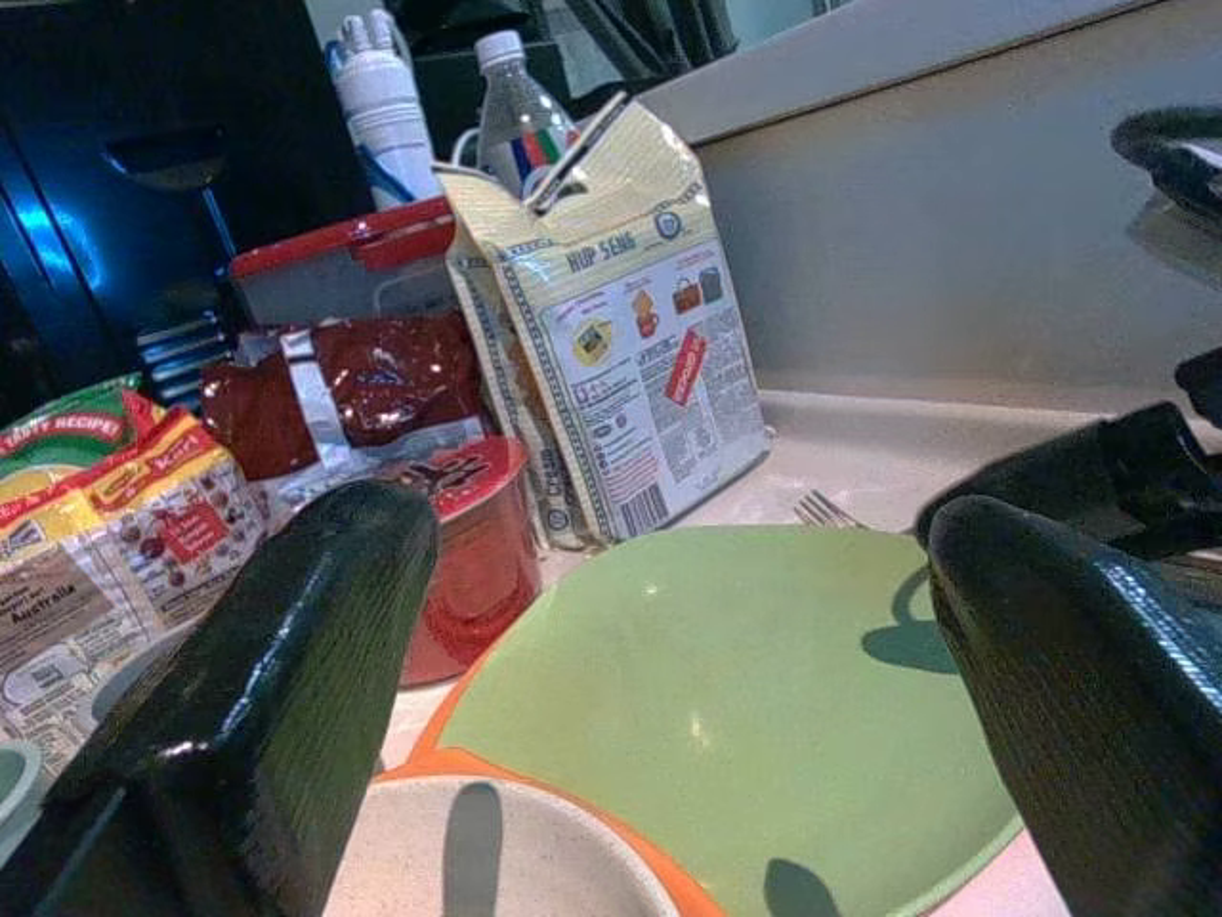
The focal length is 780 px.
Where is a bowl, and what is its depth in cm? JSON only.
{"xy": [440, 845], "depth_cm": 18.7}
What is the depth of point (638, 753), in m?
0.28
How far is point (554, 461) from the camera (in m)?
0.45
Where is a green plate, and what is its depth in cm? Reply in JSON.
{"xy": [749, 692], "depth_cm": 29.1}
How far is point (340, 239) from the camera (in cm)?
48.3
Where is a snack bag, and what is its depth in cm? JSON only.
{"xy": [608, 258], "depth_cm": 40.6}
